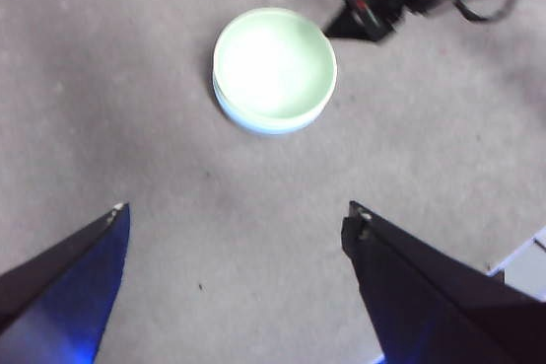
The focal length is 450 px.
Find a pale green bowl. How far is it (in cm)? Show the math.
Location: (275, 70)
Edges: (213, 71), (336, 71)
Apparent size = 336 - 213 = 123 px
Real size ≈ 14.3 cm
Depth = focal length · real size / apparent size = 450 · 14.3 / 123 = 52.3 cm
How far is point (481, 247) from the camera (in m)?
0.513
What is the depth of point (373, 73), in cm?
60.6
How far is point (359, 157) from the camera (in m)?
0.549
